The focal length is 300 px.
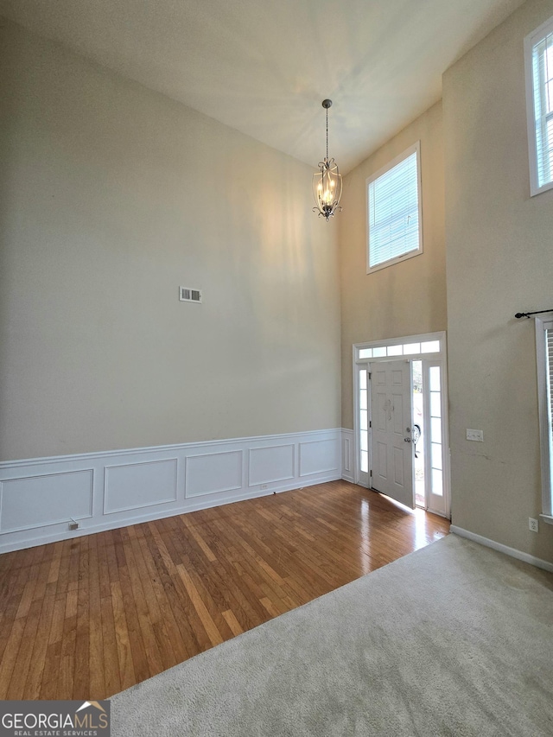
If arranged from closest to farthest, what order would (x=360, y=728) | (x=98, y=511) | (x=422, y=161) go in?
(x=360, y=728), (x=98, y=511), (x=422, y=161)

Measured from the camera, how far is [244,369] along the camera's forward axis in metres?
4.35

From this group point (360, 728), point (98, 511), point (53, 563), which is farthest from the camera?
point (98, 511)

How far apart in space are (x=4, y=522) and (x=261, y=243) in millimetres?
4528

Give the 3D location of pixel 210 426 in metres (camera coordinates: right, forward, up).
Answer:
(-0.90, 4.04, -0.79)

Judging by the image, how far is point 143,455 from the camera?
3.57m

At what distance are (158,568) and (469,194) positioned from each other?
4928mm

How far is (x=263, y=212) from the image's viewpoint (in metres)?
4.60

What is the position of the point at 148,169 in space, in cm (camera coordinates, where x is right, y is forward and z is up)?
(-161, 372, 250)

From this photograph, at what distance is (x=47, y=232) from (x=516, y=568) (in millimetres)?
5584

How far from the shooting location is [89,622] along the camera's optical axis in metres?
2.06

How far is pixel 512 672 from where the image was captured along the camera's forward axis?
1666mm

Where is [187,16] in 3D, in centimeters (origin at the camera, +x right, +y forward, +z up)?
(-90, 297, 352)

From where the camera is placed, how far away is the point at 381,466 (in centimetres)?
448

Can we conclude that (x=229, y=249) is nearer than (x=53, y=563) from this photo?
No

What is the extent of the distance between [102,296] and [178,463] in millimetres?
2209

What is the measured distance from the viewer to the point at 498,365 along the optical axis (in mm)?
2967

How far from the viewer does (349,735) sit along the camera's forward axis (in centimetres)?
135

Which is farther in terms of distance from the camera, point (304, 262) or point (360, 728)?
point (304, 262)

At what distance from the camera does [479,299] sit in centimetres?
313

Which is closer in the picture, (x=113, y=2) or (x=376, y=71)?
(x=113, y=2)

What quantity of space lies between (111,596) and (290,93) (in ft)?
18.8

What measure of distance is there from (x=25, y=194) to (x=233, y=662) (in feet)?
14.5
